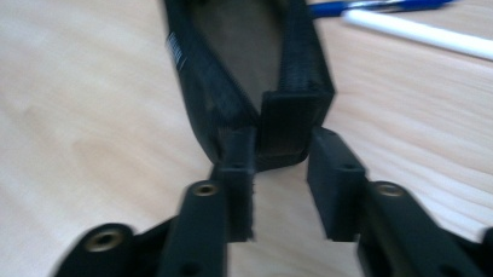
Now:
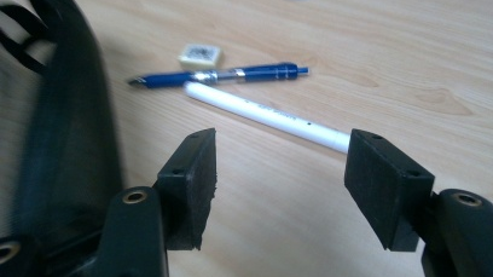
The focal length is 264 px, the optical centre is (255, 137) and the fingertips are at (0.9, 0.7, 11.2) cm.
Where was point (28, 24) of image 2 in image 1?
out of view
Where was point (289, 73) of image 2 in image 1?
out of view
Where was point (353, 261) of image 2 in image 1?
out of view
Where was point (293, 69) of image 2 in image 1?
out of view
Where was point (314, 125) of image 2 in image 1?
out of view
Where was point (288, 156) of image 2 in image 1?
[462, 70]
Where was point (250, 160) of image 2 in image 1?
[426, 73]
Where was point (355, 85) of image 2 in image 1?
out of view
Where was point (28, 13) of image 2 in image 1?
out of view
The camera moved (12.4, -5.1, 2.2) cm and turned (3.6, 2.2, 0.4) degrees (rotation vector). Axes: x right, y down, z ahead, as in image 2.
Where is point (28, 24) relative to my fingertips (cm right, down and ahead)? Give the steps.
Same point in image 1: out of view, so can't triangulate
Depth by eye ≈ 20.7 cm
Right of the camera ≈ -18.0 cm
Down from the camera ≈ -8.9 cm
Offset = (right, down, depth) − fingertips = (-18.0, -8.9, 20.7) − (0.9, 0.7, 11.2) = (-18.9, -9.6, 9.5) cm
Between the fingers? no
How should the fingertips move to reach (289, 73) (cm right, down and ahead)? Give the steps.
Same point in image 1: out of view, so can't triangulate
Depth by eye ≈ 21.3 cm
Right of the camera = (x − centre x) × depth / focal length = (289 − 255) × 21.3 / 264 = 2.7 cm
Down from the camera = (y − centre y) × depth / focal length = (73 − 137) × 21.3 / 264 = -5.2 cm
Offset = (right, down, depth) − fingertips = (2.7, -5.2, 21.3) − (0.9, 0.7, 11.2) = (1.8, -5.9, 10.1) cm
Between the fingers? no
